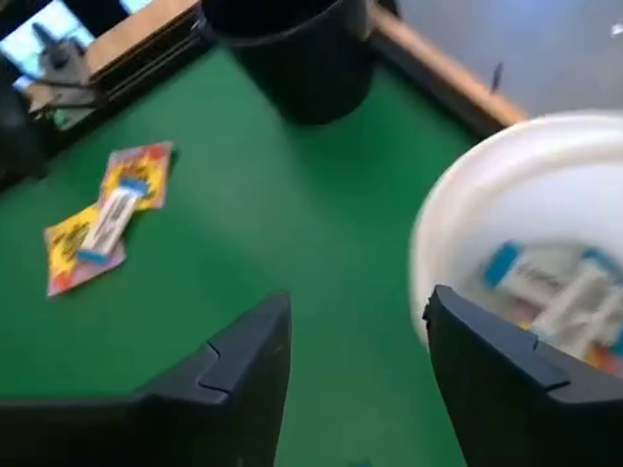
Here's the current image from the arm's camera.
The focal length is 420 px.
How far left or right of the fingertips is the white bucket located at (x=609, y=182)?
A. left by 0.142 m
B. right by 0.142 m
B. right by 0.142 m

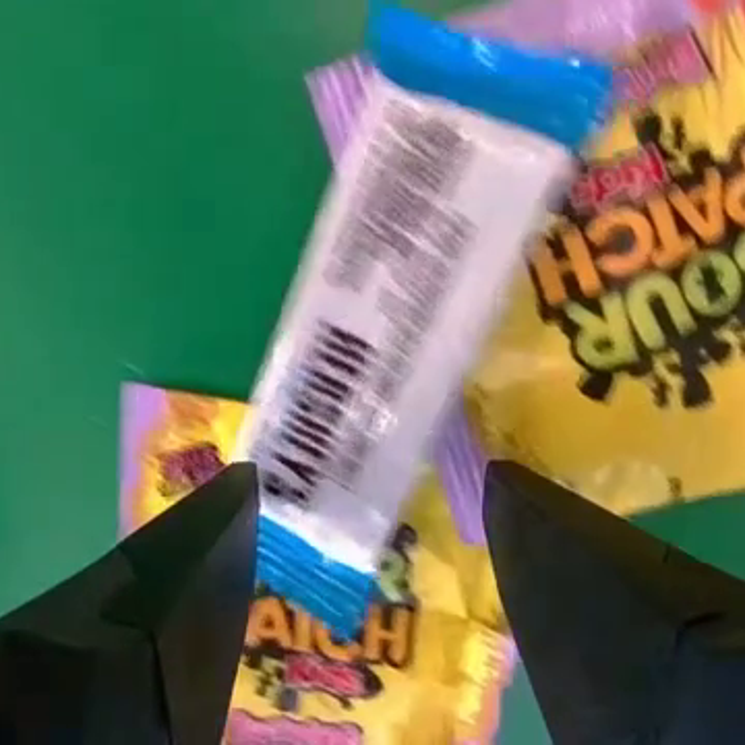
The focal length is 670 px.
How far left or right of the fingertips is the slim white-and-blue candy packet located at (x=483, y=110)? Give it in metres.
right by 0.012 m

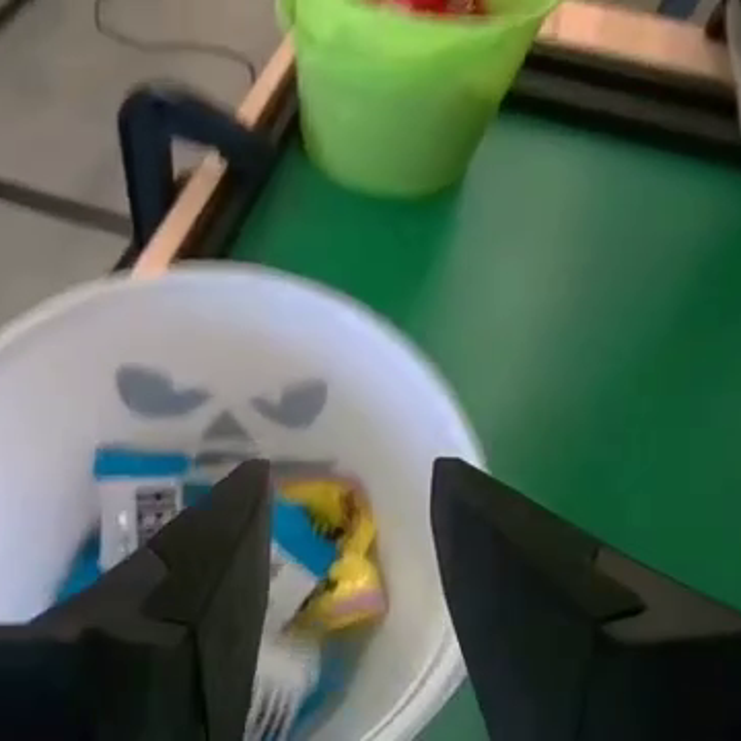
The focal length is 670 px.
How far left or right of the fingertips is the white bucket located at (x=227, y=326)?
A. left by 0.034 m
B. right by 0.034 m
A. left by 0.034 m

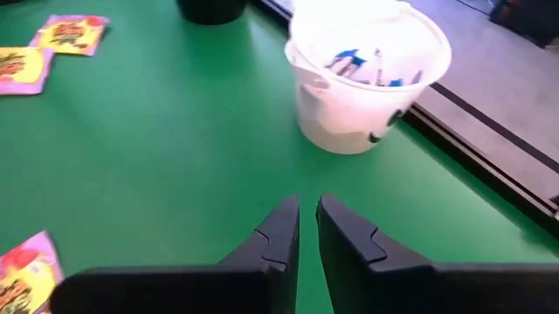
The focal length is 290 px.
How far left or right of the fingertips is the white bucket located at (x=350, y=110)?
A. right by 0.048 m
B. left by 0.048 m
A. right by 0.048 m

